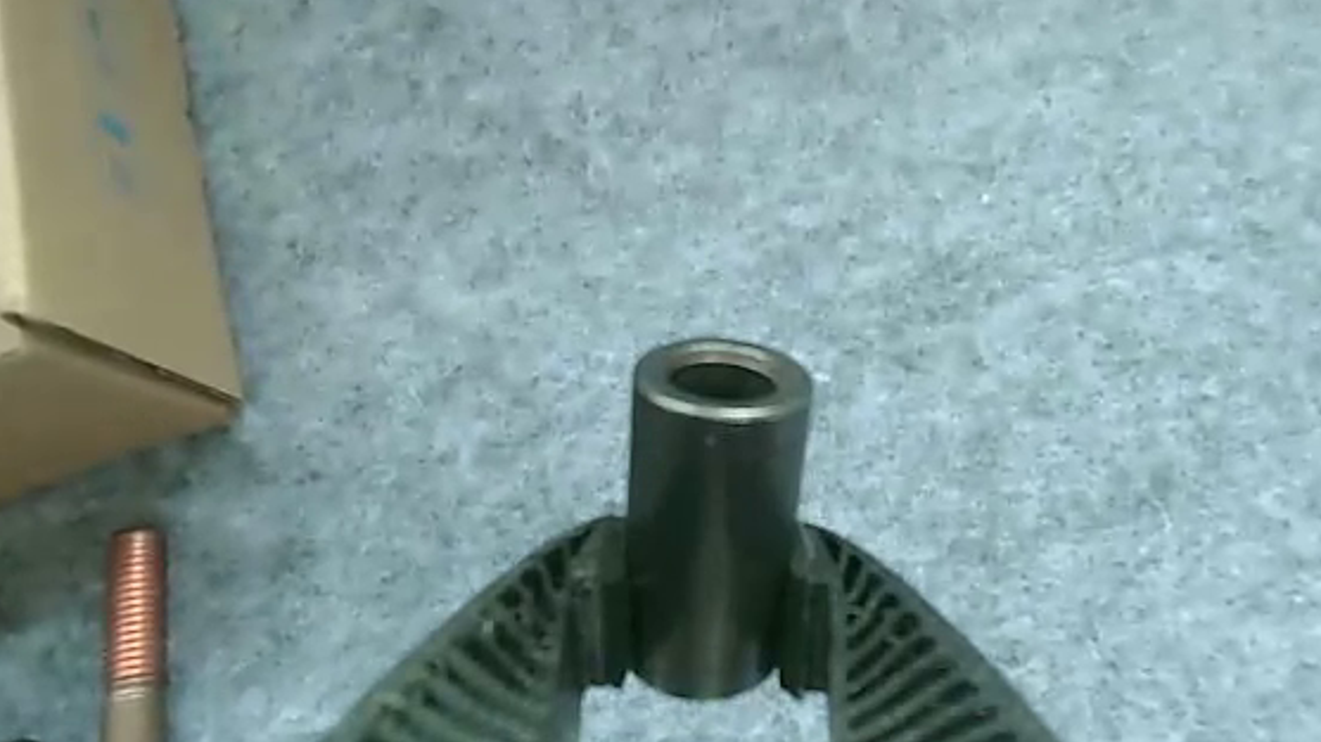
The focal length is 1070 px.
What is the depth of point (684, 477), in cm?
10.7
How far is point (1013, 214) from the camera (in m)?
0.196
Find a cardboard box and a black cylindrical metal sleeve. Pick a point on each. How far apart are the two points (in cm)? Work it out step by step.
Cardboard box: at (107, 335), depth ≈ 16.5 cm
Black cylindrical metal sleeve: at (719, 406), depth ≈ 10.4 cm
Offset in the image plane ≈ 9.7 cm
Depth offset = 16.5 - 10.4 = 6.1 cm
Straight-line distance = √(offset in the image plane² + depth offset²) = √(9.7² + 6.1²) = 11.5 cm
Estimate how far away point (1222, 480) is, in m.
0.179
